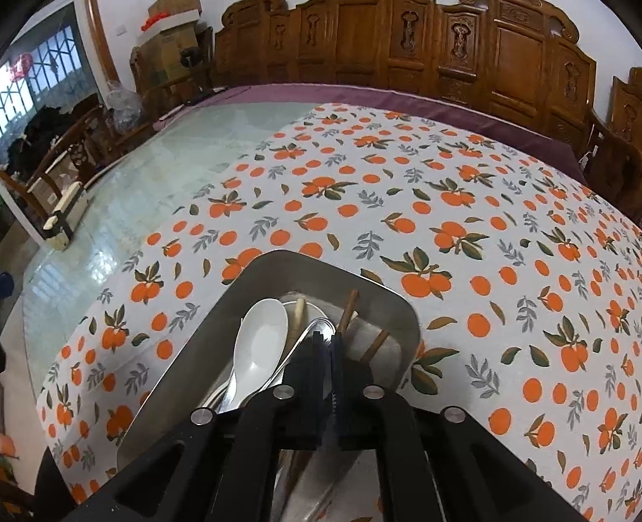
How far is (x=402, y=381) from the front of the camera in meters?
0.120

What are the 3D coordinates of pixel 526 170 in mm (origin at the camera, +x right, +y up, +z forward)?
(339, 156, 314)

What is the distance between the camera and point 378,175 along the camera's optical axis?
1.037 ft

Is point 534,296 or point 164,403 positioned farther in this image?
point 534,296

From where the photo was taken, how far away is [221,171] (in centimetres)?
38.1

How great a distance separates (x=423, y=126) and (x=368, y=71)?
81.0cm

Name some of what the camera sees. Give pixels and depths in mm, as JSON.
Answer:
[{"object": "tray", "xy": [284, 266], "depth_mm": 184}]

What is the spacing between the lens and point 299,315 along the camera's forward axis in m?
0.167

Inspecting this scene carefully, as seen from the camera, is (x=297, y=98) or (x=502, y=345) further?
(x=297, y=98)

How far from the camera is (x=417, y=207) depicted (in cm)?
27.2

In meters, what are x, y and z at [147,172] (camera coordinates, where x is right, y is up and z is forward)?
(-0.382, 0.201, 0.460)

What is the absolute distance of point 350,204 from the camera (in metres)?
0.284

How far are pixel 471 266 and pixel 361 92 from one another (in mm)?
976

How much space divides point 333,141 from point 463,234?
0.829ft

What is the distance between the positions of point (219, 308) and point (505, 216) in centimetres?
31.4

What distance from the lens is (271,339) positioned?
153mm

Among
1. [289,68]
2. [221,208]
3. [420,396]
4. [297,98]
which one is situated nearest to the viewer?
[420,396]

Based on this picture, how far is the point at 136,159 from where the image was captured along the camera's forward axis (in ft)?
1.769
